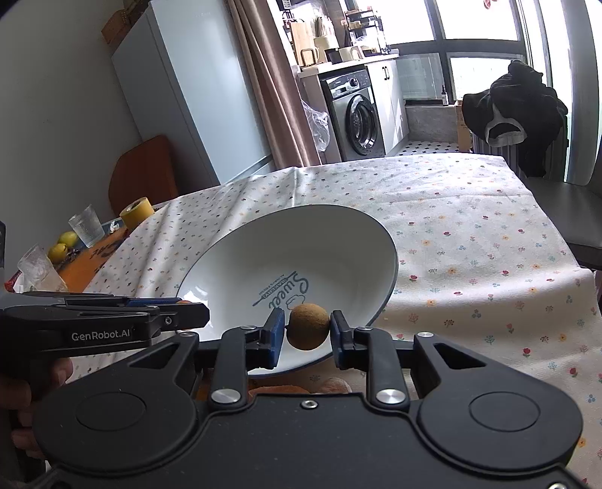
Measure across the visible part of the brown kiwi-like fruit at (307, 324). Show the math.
Real size: about 2.4 cm
Edge pixels: (307, 303), (307, 350)
Apparent size = 350 - 303 = 47 px
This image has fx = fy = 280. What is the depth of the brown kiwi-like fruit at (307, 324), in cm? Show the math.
Distance from the camera = focal length * real size / apparent size = 280 * 2.4 / 47 = 14.3 cm
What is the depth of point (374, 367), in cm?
7.0
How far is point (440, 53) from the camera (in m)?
1.883
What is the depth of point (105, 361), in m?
0.246
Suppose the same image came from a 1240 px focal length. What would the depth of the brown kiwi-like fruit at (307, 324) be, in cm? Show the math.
Distance from the camera = focal length * real size / apparent size = 1240 * 2.4 / 47 = 63.3 cm
